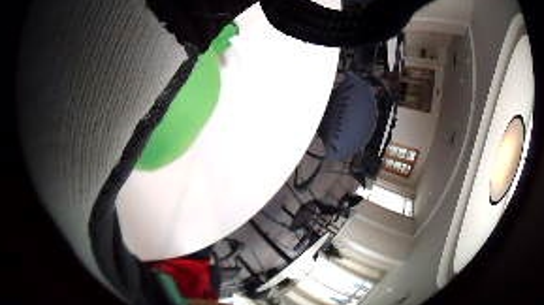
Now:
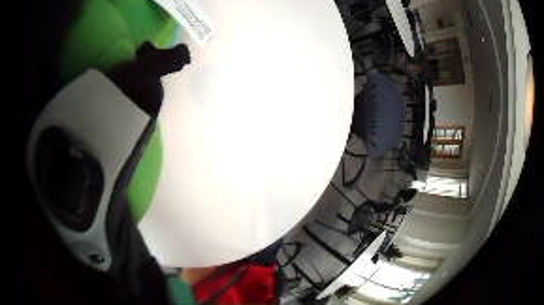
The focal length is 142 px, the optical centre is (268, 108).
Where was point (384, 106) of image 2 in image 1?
[355, 112]
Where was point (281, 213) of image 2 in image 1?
[211, 224]
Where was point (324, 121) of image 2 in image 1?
[288, 117]
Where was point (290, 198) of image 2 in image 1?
[224, 208]
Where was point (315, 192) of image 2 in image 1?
[258, 203]
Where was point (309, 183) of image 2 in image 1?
[252, 192]
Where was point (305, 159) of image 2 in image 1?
[251, 163]
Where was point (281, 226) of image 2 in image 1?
[211, 237]
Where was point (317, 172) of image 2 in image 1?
[264, 180]
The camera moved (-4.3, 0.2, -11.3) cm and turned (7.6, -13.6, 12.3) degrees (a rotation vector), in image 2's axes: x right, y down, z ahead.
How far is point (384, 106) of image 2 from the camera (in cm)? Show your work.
In image 1: (355, 112)
Lens distortion: too large to triangulate
Depth by eye ≈ 77.3 cm
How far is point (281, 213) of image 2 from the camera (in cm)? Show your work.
In image 1: (211, 224)
Lens distortion: too large to triangulate
Depth by eye ≈ 31.5 cm
